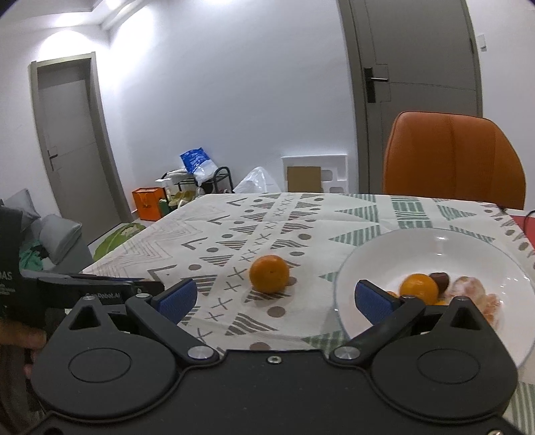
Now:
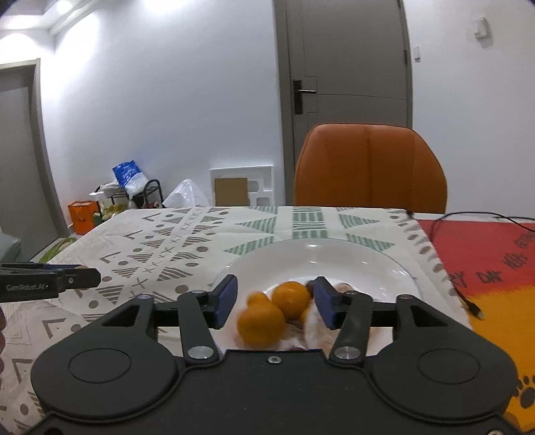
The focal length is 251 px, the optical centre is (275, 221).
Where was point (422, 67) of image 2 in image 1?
[489, 56]
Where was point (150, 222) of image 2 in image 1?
[237, 207]
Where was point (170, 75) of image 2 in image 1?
[236, 63]
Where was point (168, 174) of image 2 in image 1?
[236, 163]
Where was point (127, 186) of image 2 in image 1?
[196, 172]
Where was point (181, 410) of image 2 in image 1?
on the gripper
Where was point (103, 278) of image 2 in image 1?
[190, 267]
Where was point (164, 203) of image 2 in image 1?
[234, 190]
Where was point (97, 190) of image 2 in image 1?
[164, 176]
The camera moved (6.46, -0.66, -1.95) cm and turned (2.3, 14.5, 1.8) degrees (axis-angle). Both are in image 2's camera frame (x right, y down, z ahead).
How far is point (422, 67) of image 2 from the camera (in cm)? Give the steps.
Same point in image 1: (489, 56)
Lens distortion: too large to triangulate
Estimated depth ≈ 108.3 cm
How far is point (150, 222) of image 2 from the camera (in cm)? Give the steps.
Same point in image 1: (237, 207)
Lens distortion: too large to triangulate
Estimated depth ≈ 48.3 cm
